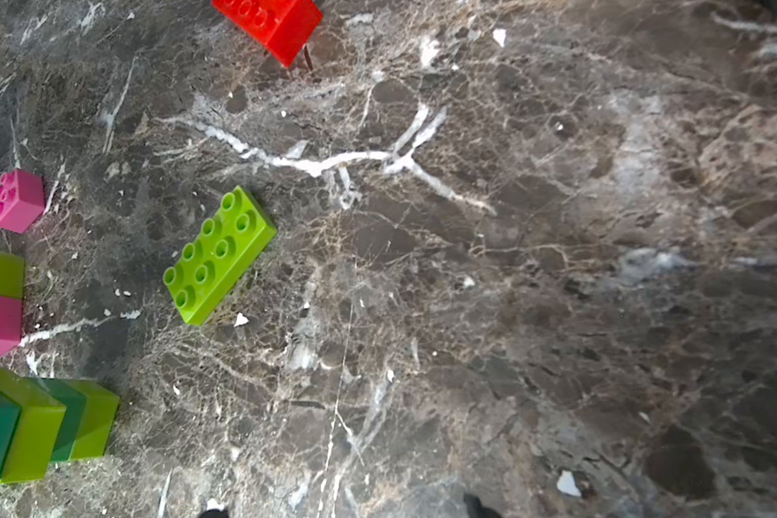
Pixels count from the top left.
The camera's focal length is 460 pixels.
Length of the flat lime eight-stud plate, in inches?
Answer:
approximately 2.5 inches
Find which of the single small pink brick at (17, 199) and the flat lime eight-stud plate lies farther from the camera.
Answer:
the single small pink brick
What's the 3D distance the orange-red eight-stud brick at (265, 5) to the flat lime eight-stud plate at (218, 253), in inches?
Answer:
approximately 4.9 inches
